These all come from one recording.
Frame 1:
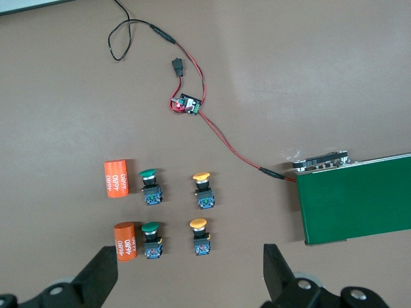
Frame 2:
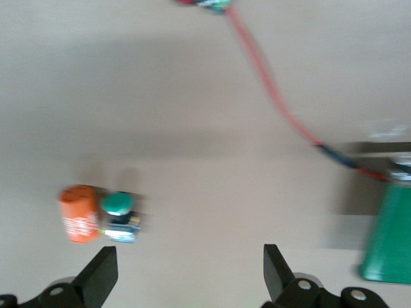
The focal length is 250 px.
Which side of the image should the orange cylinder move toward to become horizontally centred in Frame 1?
Right.
